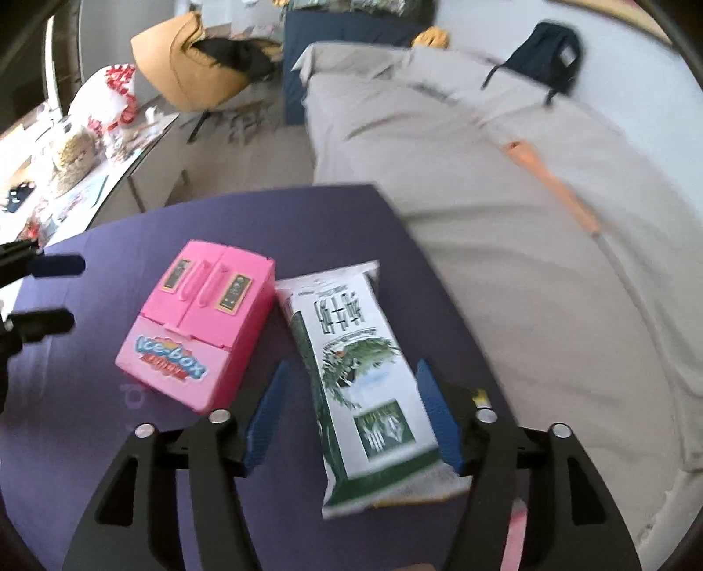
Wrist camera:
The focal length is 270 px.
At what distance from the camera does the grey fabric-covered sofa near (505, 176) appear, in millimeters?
523
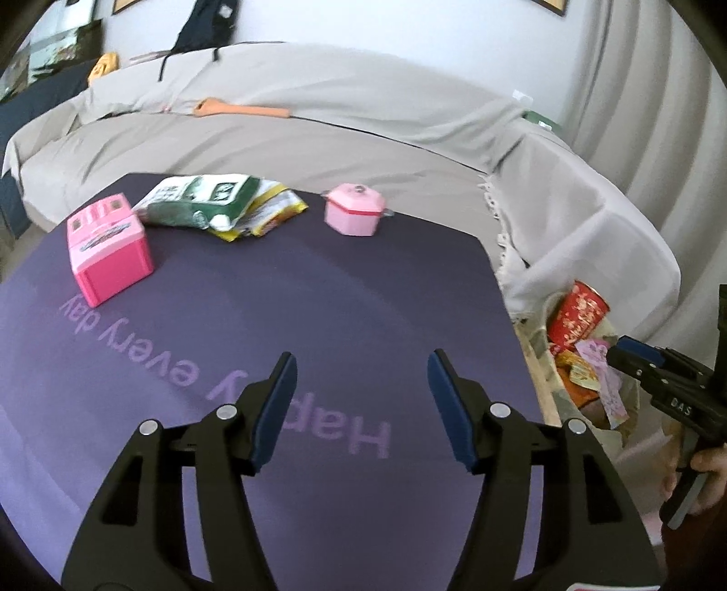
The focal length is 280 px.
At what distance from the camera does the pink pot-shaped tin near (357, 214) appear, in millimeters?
282
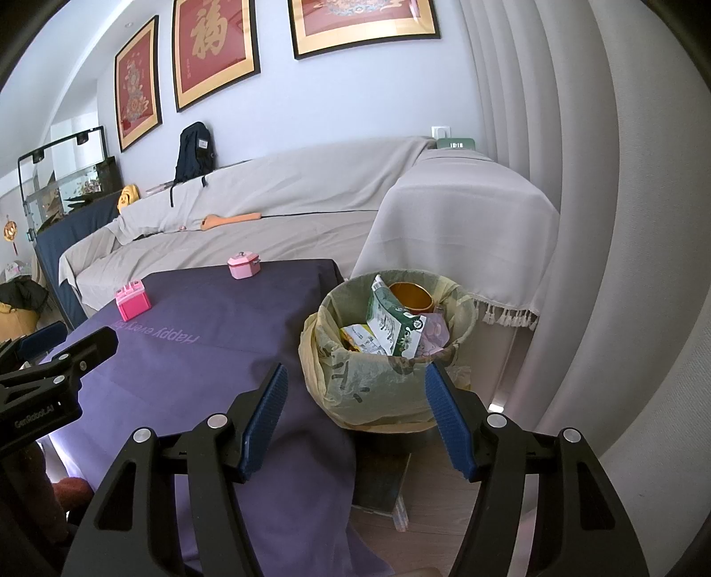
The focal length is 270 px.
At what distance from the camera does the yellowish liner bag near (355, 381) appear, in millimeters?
270
